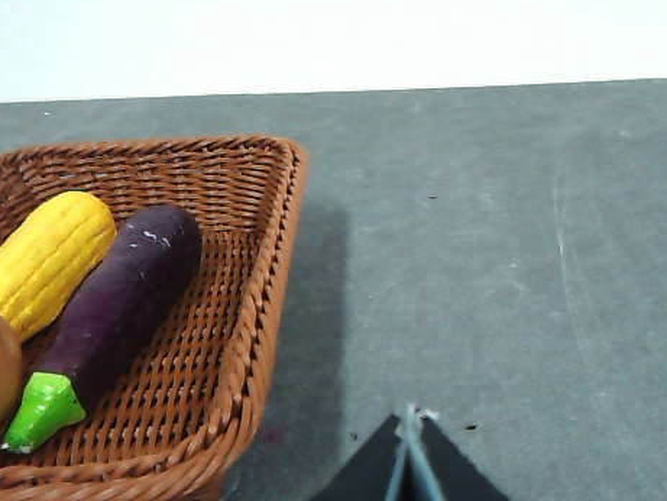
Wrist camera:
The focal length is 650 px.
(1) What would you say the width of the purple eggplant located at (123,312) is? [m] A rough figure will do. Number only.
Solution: 0.04
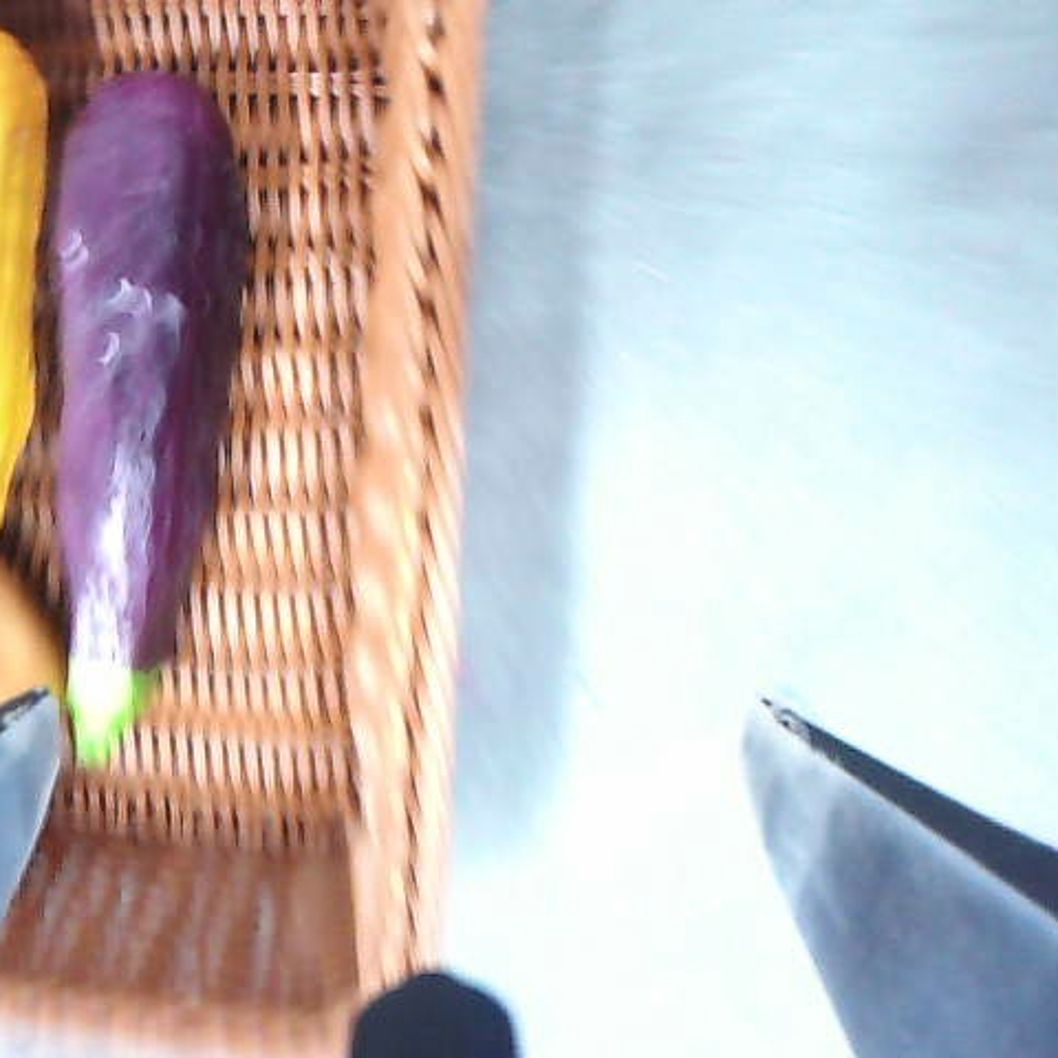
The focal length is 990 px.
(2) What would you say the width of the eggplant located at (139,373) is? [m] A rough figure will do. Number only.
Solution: 0.04
